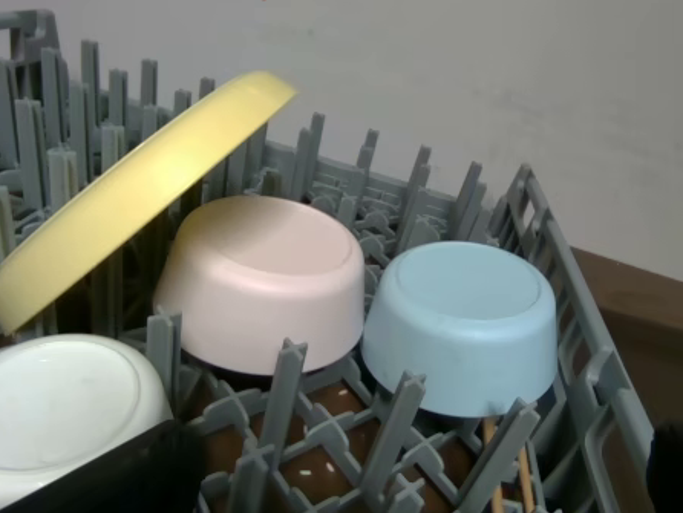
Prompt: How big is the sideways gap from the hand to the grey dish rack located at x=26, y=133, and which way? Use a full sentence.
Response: Lining my fingers up with the grey dish rack located at x=26, y=133 takes a sideways move of 26.2 centimeters to the left.

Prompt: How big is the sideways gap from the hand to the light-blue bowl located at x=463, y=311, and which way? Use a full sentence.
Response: Lining my fingers up with the light-blue bowl located at x=463, y=311 takes a sideways move of 2.4 centimeters to the right.

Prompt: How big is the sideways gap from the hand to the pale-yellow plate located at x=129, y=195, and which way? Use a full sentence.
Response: Lining my fingers up with the pale-yellow plate located at x=129, y=195 takes a sideways move of 10.6 centimeters to the left.

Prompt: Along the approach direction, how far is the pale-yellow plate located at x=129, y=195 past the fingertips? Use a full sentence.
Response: Only counting the approach direction, the pale-yellow plate located at x=129, y=195 is forward of the fingertip plane by 10.5 centimeters.

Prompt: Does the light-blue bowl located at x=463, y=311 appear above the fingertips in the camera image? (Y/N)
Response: Y.

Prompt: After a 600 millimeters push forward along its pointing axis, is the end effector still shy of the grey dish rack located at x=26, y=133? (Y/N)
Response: N

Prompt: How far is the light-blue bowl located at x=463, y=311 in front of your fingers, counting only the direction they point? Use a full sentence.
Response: In the gripper's forward direction, the gap from the tips to the light-blue bowl located at x=463, y=311 measures 14.6 centimeters.

